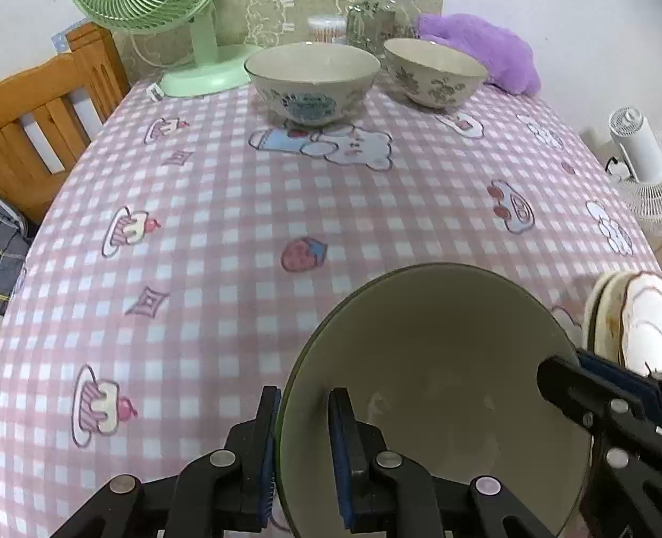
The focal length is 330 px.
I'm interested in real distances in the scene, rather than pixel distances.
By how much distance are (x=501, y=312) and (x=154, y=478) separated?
0.638ft

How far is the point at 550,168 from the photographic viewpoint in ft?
1.037

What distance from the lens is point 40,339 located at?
0.172 metres

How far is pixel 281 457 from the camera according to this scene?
0.078 m

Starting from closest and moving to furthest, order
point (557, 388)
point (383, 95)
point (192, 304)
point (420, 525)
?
point (420, 525)
point (557, 388)
point (192, 304)
point (383, 95)

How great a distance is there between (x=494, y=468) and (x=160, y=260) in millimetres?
242

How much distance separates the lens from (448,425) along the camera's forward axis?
0.126 meters

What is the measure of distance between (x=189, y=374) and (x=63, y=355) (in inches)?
4.15

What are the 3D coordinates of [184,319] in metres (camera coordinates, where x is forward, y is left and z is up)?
(0.190, 0.091, -0.030)

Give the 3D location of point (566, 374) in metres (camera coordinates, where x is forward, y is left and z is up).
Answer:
(0.102, -0.096, -0.038)

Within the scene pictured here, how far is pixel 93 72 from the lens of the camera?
15.23 inches

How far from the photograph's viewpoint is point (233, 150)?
286mm

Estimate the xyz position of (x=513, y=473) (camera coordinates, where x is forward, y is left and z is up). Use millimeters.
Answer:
(107, -83, -85)

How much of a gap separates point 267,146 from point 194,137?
0.277 feet

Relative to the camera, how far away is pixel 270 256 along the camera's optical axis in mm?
219

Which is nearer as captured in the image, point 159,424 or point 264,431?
point 264,431

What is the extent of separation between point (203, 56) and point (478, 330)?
18.56 inches

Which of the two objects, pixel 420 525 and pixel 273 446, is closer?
pixel 420 525

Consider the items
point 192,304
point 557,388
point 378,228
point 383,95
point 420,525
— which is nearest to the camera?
point 420,525

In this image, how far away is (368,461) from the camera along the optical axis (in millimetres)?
72

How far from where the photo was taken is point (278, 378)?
0.568 ft

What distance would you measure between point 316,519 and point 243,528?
0.091 feet

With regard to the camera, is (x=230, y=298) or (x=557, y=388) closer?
(x=557, y=388)
